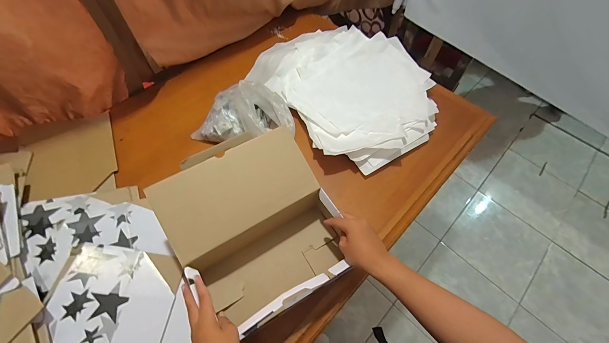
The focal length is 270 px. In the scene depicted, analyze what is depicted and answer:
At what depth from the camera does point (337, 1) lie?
3.519ft

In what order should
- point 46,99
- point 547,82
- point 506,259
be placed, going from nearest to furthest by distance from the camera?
1. point 46,99
2. point 547,82
3. point 506,259

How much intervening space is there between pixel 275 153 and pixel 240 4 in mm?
553

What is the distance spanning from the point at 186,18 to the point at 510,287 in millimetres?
1688

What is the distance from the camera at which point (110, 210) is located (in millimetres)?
564

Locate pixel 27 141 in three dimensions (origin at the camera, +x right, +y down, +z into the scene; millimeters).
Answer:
(-683, -74, 659)

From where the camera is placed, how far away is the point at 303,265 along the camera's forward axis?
1.781 feet

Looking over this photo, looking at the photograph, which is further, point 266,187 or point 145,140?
point 145,140

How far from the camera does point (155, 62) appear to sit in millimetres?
727

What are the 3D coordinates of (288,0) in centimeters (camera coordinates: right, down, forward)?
(-5.3, -56.8, 89.0)

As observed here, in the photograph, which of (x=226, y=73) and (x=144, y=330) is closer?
(x=144, y=330)

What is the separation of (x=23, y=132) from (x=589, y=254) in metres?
2.284

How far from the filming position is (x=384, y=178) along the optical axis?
2.137ft

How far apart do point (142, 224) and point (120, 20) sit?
0.447 meters

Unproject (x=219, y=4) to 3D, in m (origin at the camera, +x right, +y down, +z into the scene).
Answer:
(-0.241, -0.476, 0.761)

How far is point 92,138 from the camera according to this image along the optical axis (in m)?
0.684

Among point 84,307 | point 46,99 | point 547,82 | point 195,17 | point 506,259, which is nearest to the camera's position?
point 84,307

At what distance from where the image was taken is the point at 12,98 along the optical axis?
599 mm

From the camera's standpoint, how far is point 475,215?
141.4cm

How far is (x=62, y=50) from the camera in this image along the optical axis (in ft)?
1.866

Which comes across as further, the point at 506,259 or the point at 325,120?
the point at 506,259

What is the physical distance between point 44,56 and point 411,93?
864 mm

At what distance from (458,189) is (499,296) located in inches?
21.07
